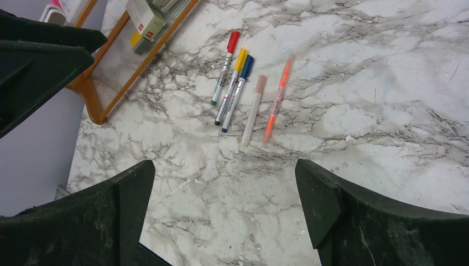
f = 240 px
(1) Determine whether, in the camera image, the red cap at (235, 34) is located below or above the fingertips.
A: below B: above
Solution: B
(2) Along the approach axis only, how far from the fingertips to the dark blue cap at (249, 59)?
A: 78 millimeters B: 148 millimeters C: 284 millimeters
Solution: C
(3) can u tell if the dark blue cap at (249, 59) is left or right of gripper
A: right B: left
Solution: A
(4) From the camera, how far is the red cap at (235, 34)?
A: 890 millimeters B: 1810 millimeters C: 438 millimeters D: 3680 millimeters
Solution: C
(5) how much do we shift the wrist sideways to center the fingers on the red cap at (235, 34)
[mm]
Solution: Right by 9 millimeters.
